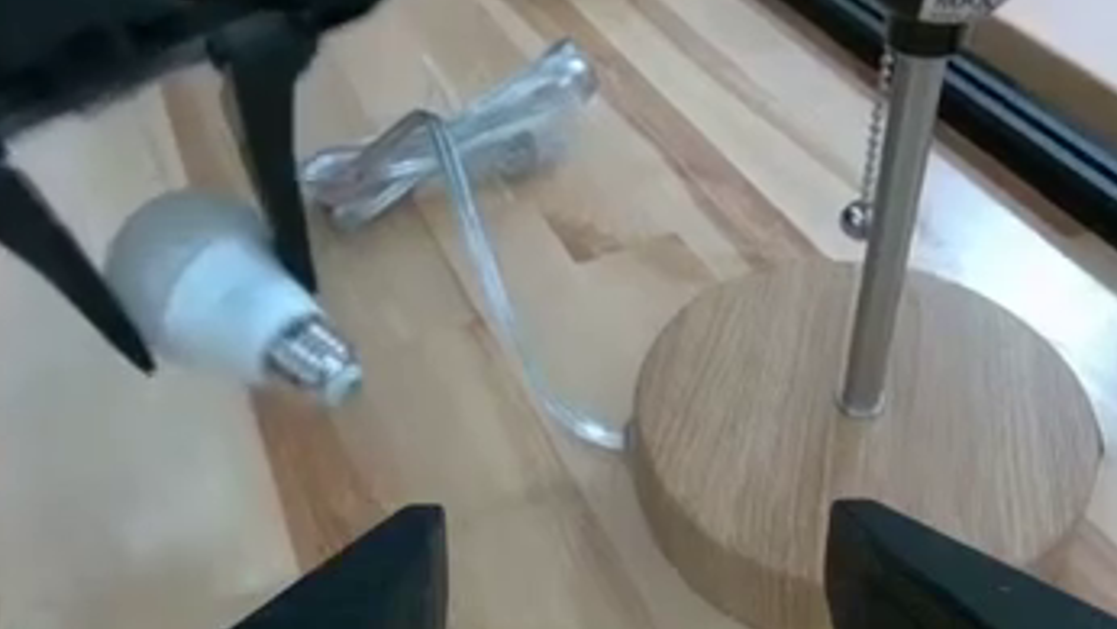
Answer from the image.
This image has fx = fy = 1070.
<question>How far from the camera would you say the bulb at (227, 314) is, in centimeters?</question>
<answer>Close to 32.6cm.</answer>
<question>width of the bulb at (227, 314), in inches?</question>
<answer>Approximately 1.8in.</answer>
